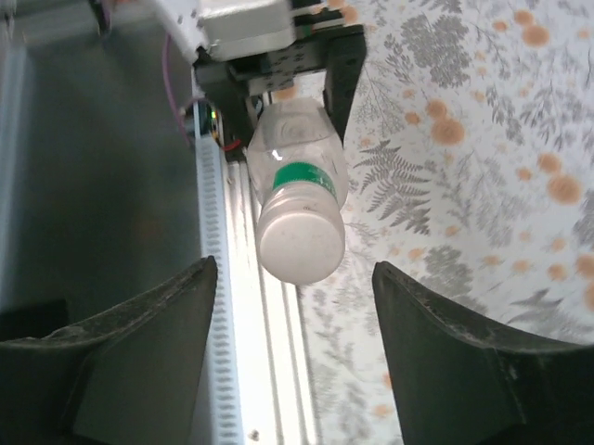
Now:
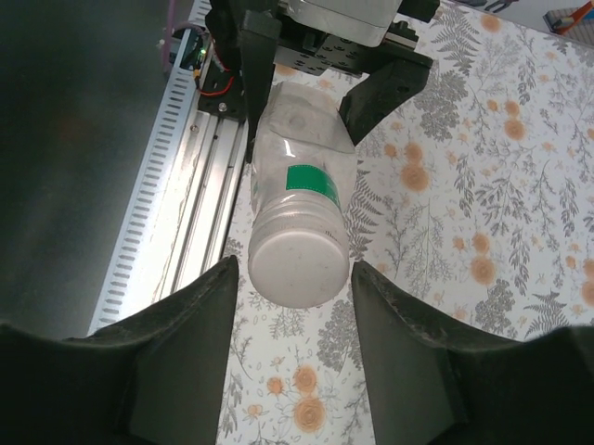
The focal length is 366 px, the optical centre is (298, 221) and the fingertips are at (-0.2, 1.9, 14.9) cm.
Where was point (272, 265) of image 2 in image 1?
[275, 251]
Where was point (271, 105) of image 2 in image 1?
[256, 131]
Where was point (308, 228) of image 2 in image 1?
[290, 211]
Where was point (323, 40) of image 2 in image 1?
[268, 59]
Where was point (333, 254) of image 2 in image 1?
[321, 223]
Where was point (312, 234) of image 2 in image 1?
[294, 214]
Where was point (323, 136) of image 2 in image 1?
[301, 134]
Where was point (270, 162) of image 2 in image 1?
[262, 175]
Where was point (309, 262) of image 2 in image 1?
[303, 238]
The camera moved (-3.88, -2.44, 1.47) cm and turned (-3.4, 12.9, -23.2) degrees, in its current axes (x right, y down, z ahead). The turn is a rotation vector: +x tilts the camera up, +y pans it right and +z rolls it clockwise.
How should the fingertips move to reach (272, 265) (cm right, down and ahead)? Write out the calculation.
Match in image 1: (275, 251)
Lens distortion: small
With the camera's turn undone = (275, 251) rotated by (3.4, -12.9, 23.2) degrees = (186, 202)
Disparity in x = 186 − 272 = -86 px
Pixels from centre = 186 − 298 = -112 px
Depth = (focal length × move right − pixels from centre × move ahead) / disparity = (366 × (-3.88) − (-112) × 1.47) / (-86) = (-1420.08 − (-164.64)) / (-86) = -1255.44 / (-86) = 14.6 cm
Right of the camera = (x − centre x) × depth / focal length = (272 − 298) × 14.6 / 366 = -1.0 cm
Down from the camera = (y − centre y) × depth / focal length = (265 − 221) × 14.6 / 366 = 1.8 cm
From the fingertips = (right, down, depth) − fingertips = (-1.0, 1.8, 14.6) − (-0.2, 1.9, 14.9) = (-0.8, -0.1, -0.3) cm
Is that point where the fingertips would close? yes
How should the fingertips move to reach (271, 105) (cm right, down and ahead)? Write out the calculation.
Match in image 1: (256, 131)
Lens distortion: small
With the camera's turn undone = (256, 131) rotated by (3.4, -12.9, 23.2) degrees = (216, 77)
Disparity in x = 216 − 271 = -55 px
Pixels from centre = 216 − 298 = -82 px
Depth = (focal length × move right − pixels from centre × move ahead) / disparity = (366 × (-3.88) − (-82) × 1.47) / (-55) = (-1420.08 − (-120.54)) / (-55) = -1299.54 / (-55) = 23.6 cm
Right of the camera = (x − centre x) × depth / focal length = (271 − 298) × 23.6 / 366 = -1.7 cm
Down from the camera = (y − centre y) × depth / focal length = (105 − 221) × 23.6 / 366 = -7.5 cm
From the fingertips = (right, down, depth) − fingertips = (-1.7, -7.5, 23.6) − (-0.2, 1.9, 14.9) = (-1.5, -9.4, 8.7) cm
Is that point where the fingertips would close? no
